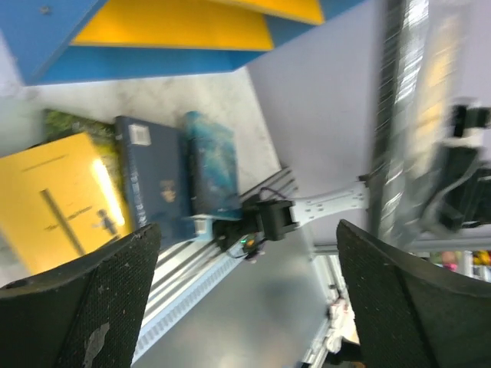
If the arm jogs its gripper a bit to the left in the camera image, does that move it away from or toward the navy book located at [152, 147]? Toward.
With columns numbered from the left edge, is the column shift that would bring the navy book to the centre negative or positive? Positive.
